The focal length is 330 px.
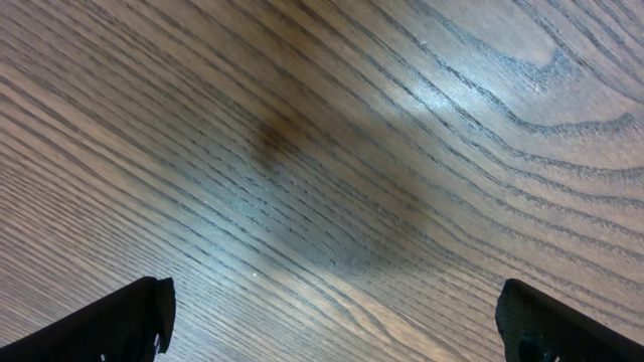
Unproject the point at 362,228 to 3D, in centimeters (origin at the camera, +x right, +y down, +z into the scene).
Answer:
(1.7, 2.0, 13.9)

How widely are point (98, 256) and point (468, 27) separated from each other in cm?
18.4

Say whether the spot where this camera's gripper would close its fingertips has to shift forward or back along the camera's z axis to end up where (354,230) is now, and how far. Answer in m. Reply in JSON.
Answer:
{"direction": "forward", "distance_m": 0.044}

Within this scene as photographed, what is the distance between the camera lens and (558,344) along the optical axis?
70 mm

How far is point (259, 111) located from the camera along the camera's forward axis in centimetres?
12.4

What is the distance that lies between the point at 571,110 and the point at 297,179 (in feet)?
0.341

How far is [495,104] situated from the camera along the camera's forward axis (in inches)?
4.62

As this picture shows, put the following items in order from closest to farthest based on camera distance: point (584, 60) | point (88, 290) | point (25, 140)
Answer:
point (584, 60)
point (25, 140)
point (88, 290)

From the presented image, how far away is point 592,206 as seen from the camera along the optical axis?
0.129 meters

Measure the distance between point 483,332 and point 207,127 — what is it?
15.6cm

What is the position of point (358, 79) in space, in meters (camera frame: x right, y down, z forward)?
(0.013, -0.037, 0.117)

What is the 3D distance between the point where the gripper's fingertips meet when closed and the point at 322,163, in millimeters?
54

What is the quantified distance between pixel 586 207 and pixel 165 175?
0.563 feet

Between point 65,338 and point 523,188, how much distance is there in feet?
0.482

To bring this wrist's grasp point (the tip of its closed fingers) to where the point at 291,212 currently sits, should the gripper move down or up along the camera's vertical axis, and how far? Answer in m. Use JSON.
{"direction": "up", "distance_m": 0.021}

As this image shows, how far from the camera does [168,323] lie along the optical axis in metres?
0.098

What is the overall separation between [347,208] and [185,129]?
0.072 meters

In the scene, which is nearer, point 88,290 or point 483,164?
point 483,164

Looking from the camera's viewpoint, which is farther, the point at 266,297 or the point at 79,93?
the point at 266,297

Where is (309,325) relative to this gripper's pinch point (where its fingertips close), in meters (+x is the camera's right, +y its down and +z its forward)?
(-0.006, 0.037, 0.065)

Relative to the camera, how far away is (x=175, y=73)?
121mm

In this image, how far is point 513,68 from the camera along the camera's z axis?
0.370ft

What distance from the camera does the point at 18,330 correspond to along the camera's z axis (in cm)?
17.4

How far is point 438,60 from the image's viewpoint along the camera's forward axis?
0.372ft

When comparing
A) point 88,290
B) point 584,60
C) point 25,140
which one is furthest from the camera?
point 88,290

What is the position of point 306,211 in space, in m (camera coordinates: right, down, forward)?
(-0.007, 0.012, 0.138)

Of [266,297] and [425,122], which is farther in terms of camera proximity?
[266,297]
